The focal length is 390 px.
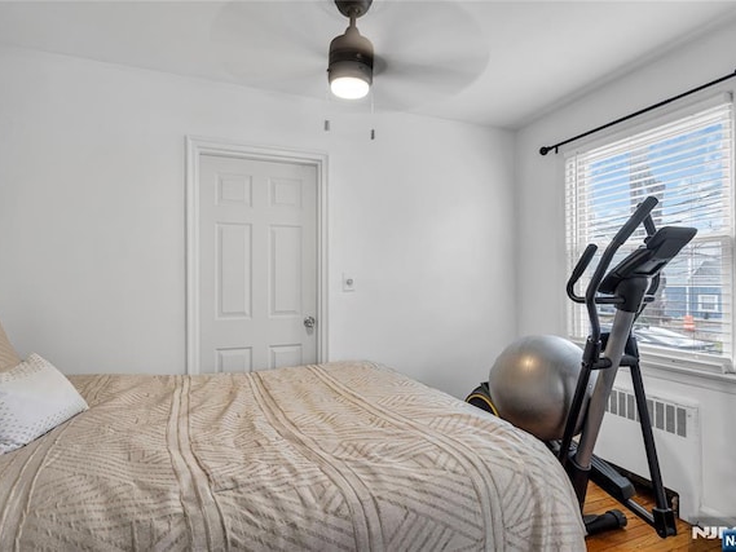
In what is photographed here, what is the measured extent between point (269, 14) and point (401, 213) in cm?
160

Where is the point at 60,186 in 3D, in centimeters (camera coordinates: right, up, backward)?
(-176, 51, -219)

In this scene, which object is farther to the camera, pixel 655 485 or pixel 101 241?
pixel 101 241

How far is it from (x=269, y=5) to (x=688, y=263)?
8.33 feet

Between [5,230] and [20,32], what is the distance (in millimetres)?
1042

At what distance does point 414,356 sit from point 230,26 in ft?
8.02

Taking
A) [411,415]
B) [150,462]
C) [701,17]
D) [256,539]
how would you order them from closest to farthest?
[256,539], [150,462], [411,415], [701,17]

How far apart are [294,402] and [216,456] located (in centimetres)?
61

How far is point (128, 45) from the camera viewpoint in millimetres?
2134

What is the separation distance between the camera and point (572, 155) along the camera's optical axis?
2.92 metres

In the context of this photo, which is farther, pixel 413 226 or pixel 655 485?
pixel 413 226

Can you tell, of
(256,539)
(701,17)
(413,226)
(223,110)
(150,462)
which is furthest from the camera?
(413,226)

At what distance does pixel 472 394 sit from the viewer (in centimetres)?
258

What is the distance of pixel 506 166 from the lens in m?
3.45

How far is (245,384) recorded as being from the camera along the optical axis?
2.09m

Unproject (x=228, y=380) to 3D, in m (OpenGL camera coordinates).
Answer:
(-0.78, -0.58, -2.16)

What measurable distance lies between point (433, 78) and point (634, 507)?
2.15m

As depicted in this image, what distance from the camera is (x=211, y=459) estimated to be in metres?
1.20

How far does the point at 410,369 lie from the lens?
307cm

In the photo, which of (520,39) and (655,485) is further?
(520,39)

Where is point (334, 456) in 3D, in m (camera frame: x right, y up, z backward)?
(-0.11, -0.58, -1.25)

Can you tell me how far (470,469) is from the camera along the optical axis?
1.22 meters

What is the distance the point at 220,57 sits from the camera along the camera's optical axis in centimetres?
226
